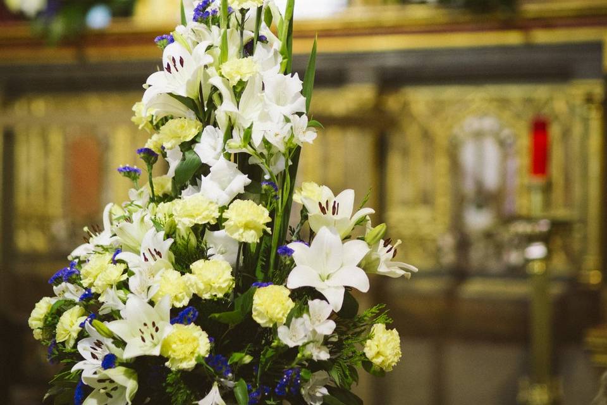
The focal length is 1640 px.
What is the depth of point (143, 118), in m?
2.587
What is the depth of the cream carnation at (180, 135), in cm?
245.4
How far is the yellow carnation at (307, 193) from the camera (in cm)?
245.5
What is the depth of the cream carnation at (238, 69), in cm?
241.2
